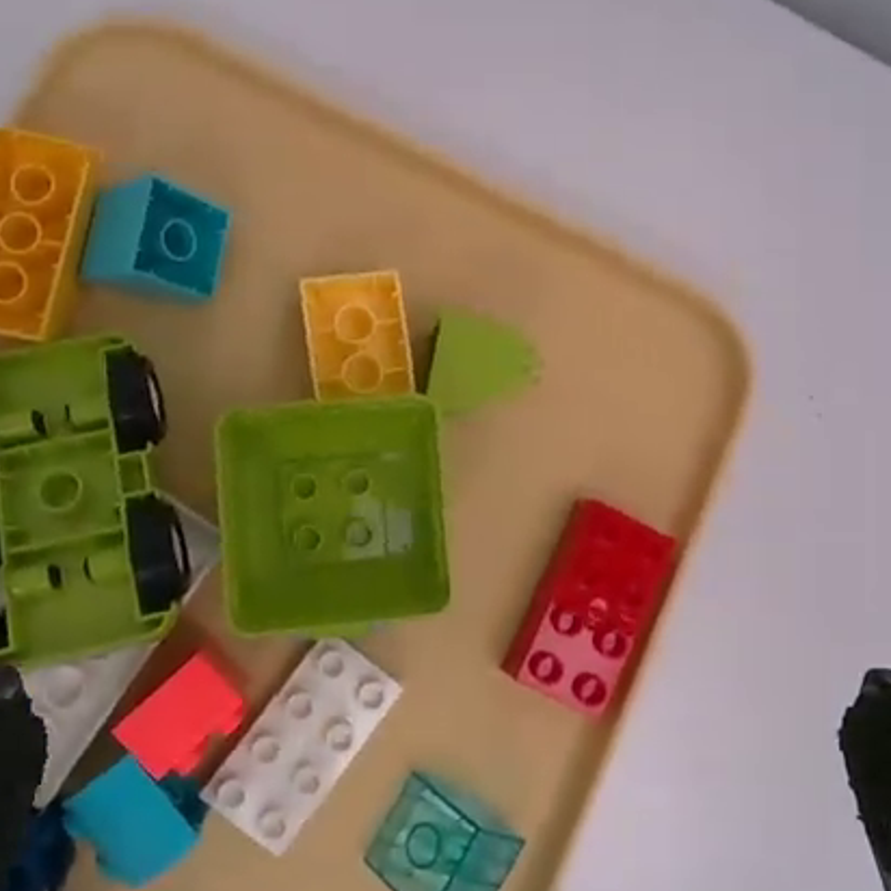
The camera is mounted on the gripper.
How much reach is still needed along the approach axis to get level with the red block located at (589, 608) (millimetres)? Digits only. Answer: 148
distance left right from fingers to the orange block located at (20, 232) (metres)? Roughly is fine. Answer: left: 0.13
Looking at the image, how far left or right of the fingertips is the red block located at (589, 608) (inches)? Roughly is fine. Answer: right: 2
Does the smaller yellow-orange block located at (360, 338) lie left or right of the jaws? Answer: left
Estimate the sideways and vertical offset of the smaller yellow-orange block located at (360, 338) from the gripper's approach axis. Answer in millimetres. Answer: left: 24, down: 26
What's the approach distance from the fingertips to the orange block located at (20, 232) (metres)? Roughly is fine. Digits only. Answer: 0.19
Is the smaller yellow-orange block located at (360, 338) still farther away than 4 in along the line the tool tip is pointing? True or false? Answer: true
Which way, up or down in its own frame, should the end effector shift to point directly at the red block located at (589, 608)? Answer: down
